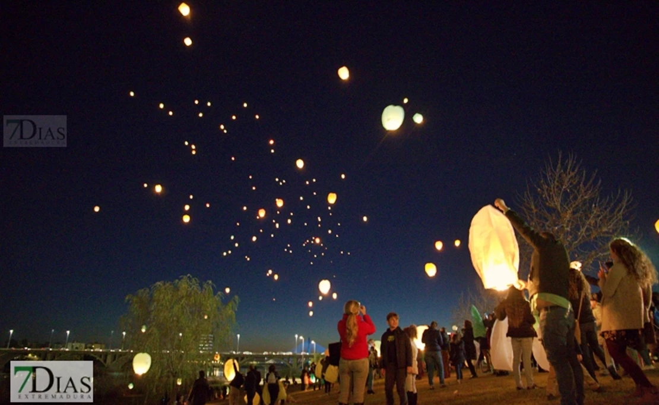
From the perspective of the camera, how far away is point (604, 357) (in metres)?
6.77

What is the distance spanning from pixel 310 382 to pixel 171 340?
1105 centimetres

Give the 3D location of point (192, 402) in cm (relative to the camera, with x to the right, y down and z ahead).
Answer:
(-367, 535, 1248)

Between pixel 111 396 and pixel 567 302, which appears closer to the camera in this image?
pixel 567 302

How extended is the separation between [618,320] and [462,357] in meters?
7.29

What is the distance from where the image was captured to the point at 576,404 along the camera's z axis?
4.23 metres

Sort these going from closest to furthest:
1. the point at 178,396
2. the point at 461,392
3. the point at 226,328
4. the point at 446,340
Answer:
the point at 461,392, the point at 446,340, the point at 178,396, the point at 226,328

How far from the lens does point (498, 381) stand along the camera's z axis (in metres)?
9.55

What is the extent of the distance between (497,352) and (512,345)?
69.0 inches

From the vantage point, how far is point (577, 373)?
459cm

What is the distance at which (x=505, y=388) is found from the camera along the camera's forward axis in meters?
8.09

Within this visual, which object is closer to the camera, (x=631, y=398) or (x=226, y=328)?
(x=631, y=398)

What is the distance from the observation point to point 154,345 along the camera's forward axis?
29.1m

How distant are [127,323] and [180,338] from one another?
144 inches

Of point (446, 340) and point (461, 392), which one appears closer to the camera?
point (461, 392)

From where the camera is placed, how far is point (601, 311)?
5207 millimetres

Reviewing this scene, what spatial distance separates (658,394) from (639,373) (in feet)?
1.22

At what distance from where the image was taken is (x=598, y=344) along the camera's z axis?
651cm

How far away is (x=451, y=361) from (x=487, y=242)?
745cm

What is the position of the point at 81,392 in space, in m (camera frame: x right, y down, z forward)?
(-7.79, 5.96, 14.59)

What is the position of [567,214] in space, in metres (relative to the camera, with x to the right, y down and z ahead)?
(9.20, 0.46, 17.95)

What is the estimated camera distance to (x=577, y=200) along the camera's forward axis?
60.0ft

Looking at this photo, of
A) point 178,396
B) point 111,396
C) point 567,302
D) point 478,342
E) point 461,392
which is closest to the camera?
point 567,302
